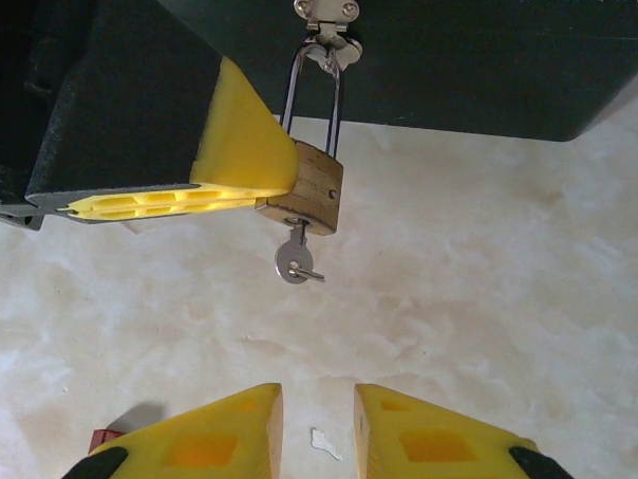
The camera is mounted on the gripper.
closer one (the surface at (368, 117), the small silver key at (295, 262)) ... The small silver key at (295, 262).
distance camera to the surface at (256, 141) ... 0.117 metres.
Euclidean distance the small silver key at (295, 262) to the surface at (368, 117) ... 0.108 metres.
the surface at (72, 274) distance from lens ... 0.211 metres.
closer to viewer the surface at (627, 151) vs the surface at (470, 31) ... The surface at (470, 31).
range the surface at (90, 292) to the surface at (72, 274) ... 0.015 metres.
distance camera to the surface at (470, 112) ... 0.193 metres.
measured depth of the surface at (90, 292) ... 0.208 metres.
